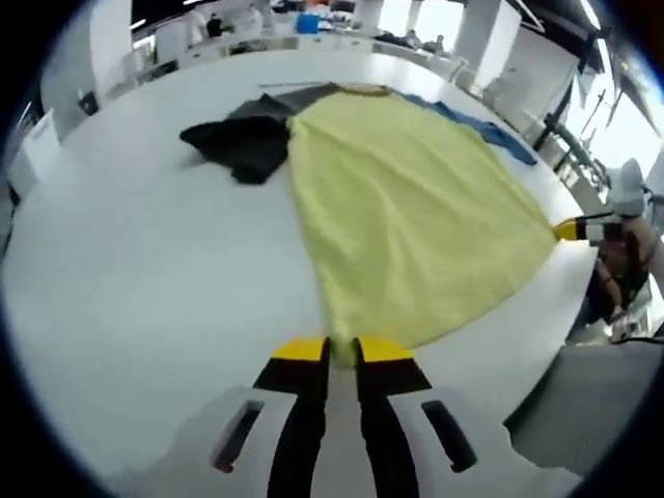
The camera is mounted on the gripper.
**Question:** How far away from the viewer does the point at (239, 258) sit?
**Answer:** Depth: 14.1 centimeters.

**Question:** Tell me the distance from the camera to the point at (271, 271).
**Answer:** Roughly 14.0 centimeters from the viewpoint.

**Question:** Need depth of the point at (359, 143) from the camera.
**Answer:** Maybe 22.9 centimeters.

**Question:** The point at (457, 276) — depth?
**Answer:** 15.5 centimeters from the camera.

